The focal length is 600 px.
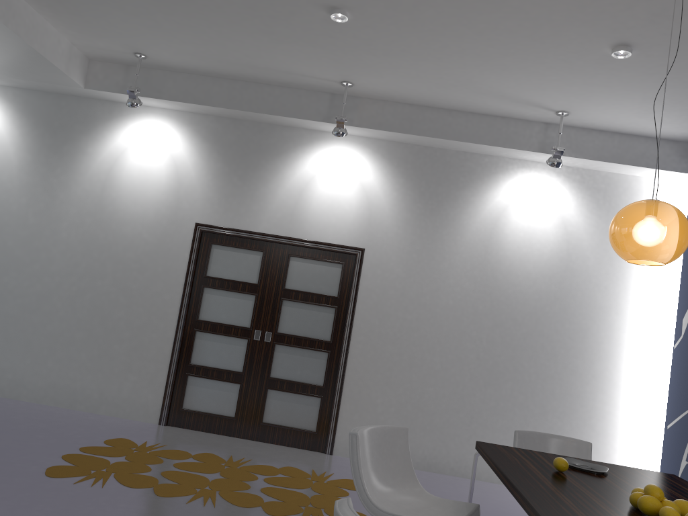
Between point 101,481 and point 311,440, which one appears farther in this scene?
point 311,440

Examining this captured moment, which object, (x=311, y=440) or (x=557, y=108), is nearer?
(x=557, y=108)

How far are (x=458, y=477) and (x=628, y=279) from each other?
2554 mm

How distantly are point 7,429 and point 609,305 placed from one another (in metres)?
5.56

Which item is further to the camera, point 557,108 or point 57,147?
point 57,147

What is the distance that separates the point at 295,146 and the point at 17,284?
3.20 meters

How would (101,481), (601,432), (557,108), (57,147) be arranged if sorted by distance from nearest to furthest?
(101,481) < (557,108) < (601,432) < (57,147)

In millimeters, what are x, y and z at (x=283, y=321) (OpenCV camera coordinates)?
(-608, 642, 6021)

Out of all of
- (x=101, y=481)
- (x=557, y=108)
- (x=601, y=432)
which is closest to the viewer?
(x=101, y=481)

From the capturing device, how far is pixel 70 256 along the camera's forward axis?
615 cm

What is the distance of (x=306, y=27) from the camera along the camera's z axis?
4.57 metres

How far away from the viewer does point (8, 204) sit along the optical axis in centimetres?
624

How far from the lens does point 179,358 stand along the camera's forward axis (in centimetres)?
602

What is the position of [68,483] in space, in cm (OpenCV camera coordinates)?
(-181, 148, 392)

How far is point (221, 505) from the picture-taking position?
13.0 ft

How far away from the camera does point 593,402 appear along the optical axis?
5.77 metres

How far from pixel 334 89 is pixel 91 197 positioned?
2.77 meters

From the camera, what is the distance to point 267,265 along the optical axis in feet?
19.9

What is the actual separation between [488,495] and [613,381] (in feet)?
5.57

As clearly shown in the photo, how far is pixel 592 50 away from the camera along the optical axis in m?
4.24

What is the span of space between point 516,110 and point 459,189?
3.07ft

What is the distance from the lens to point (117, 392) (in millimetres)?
5990

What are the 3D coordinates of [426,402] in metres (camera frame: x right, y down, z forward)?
(0.81, 1.42, 5.85)
